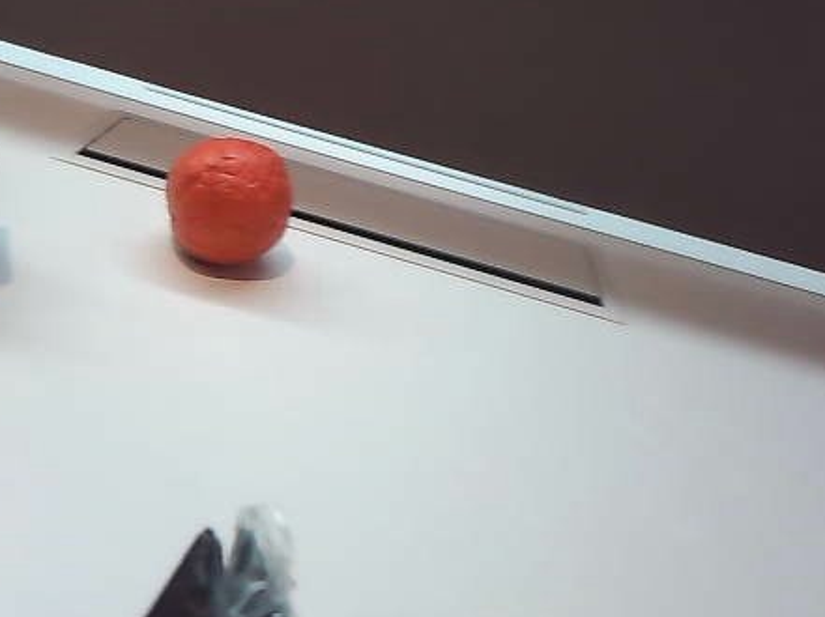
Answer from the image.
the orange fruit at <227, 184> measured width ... 2.6 in.
